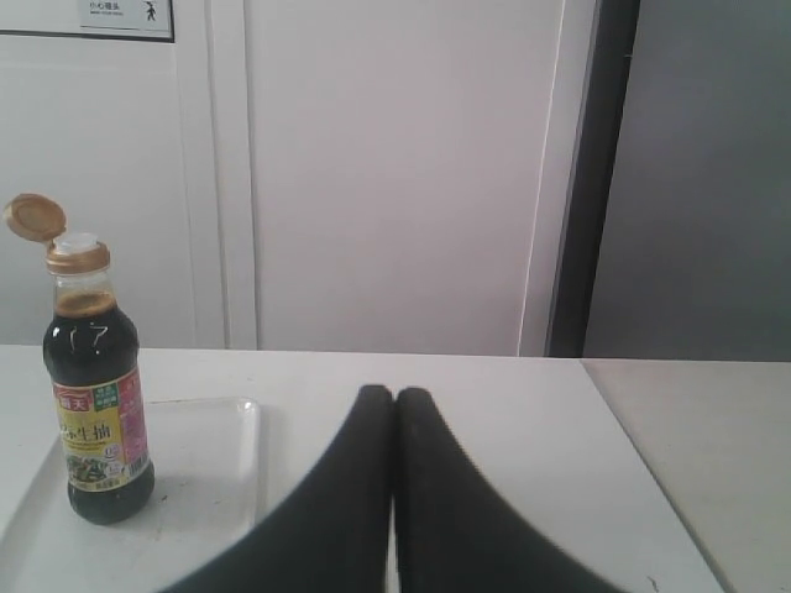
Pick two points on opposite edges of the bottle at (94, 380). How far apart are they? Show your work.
Physical size ≈ 26.6 cm
Opposite edges: (54, 202), (126, 518)
Size in the image = √((126 - 54)² + (518 - 202)²) = 324 px
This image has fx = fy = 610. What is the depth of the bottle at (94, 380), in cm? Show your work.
Distance = focal length × physical size / size in the image = 610 × 26.6 / 324 = 50.1 cm
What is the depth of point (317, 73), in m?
1.076
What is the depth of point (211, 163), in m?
1.129
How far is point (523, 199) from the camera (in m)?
1.174
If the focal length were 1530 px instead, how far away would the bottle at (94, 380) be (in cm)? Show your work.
Distance = focal length × physical size / size in the image = 1530 × 26.6 / 324 = 125.6 cm
